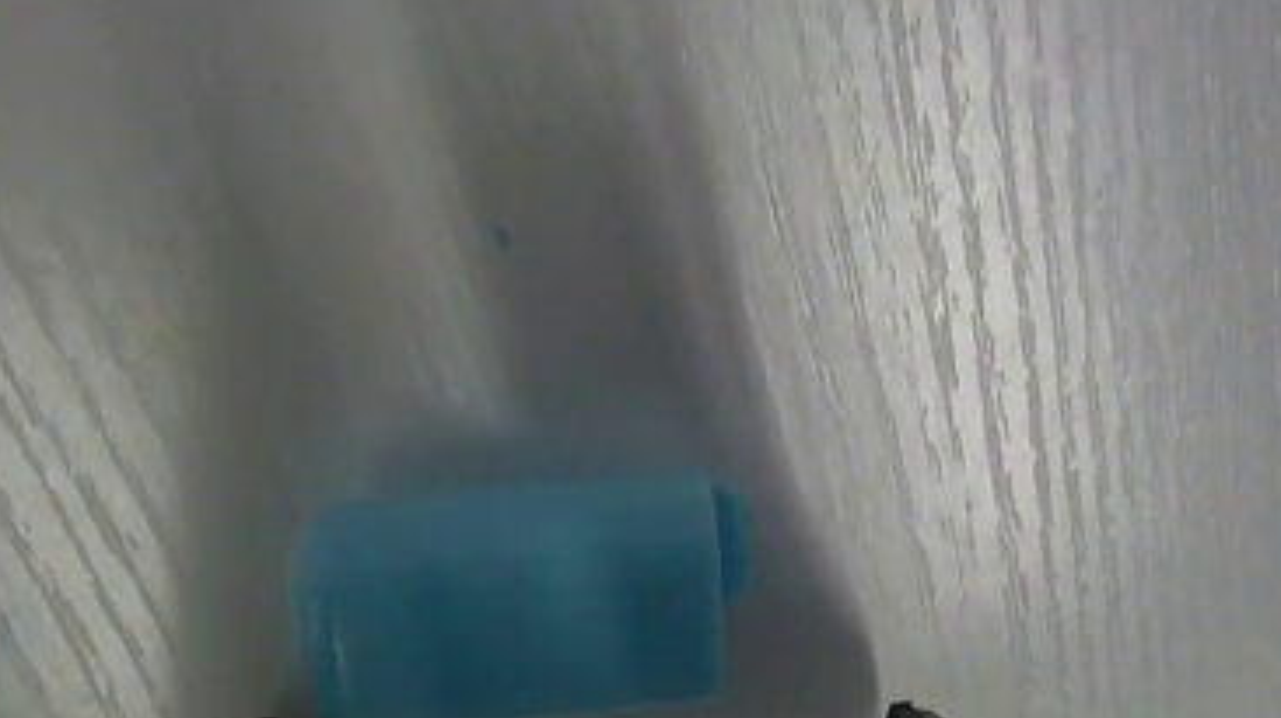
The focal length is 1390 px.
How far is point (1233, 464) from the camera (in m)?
0.150
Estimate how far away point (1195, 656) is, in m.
0.160
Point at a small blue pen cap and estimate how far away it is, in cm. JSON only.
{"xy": [516, 611], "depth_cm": 13.4}
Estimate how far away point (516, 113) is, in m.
0.127
